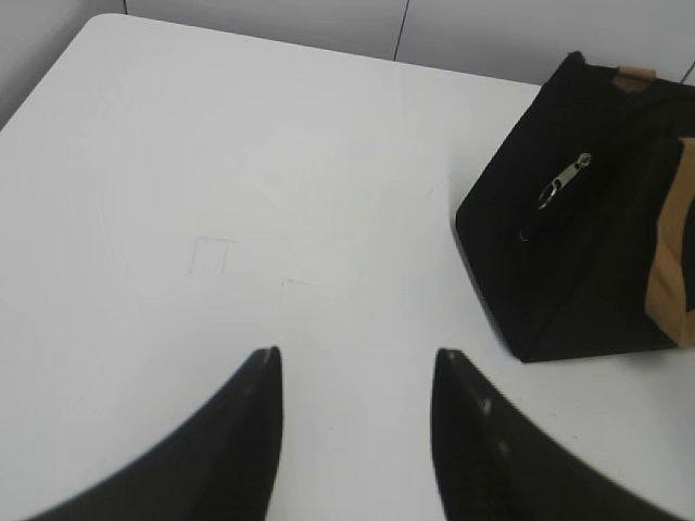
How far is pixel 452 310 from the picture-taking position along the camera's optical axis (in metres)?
0.401

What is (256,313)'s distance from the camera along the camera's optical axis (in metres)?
0.368

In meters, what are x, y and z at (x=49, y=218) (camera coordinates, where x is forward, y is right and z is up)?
(0.391, -0.219, 0.019)

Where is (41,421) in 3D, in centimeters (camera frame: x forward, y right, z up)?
(29.7, -17.0, -9.7)

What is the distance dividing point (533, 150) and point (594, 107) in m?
0.055

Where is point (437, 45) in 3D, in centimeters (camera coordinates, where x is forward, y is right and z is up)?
(71.0, 11.5, 26.6)

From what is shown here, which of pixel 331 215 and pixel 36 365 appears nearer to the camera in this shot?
pixel 36 365

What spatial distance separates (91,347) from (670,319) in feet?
1.205

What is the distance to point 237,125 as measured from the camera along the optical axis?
1.645ft

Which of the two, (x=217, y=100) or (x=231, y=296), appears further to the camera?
(x=217, y=100)

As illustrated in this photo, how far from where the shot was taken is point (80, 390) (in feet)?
1.024

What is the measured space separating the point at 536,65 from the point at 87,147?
1.858 feet

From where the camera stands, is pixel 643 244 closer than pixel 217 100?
Yes

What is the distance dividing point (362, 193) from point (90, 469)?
11.33 inches

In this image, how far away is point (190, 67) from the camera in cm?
55.2

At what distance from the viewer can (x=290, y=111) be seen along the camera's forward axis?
0.532 metres

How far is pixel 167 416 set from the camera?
31.1 cm

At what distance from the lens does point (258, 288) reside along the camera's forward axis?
15.05 inches

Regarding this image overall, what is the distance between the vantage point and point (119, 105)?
0.491 m

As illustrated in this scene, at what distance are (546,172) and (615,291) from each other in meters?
0.088

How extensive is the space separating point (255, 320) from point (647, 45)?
61.4 centimetres
